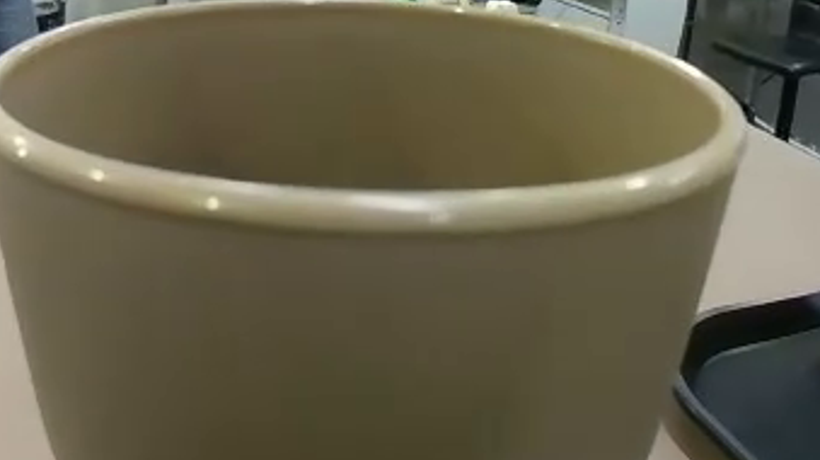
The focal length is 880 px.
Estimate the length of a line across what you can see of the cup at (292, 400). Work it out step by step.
Real span ≈ 5.8 cm
Opposite edges: (37, 400), (666, 400)
Span in pixels = 666 − 37 = 629 px
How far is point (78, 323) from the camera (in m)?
0.065
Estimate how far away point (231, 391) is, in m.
0.061
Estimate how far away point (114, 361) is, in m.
0.065
